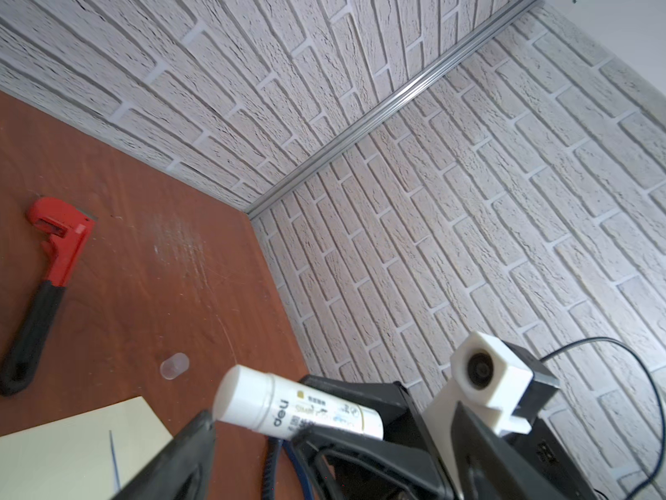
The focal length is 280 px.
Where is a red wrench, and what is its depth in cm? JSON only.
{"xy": [54, 216], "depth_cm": 33.6}
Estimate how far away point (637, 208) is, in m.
0.55
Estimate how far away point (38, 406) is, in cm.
25.8
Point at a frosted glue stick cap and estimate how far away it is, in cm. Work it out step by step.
Pixel: (243, 396)
Edge pixels: (218, 389), (269, 405)
Apparent size = √((269 − 218)² + (405 − 389)²) = 53 px
Real size ≈ 2.5 cm
Distance from the camera = focal length × real size ÷ apparent size = 280 × 2.5 ÷ 53 = 13.2 cm
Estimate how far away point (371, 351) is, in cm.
71.2
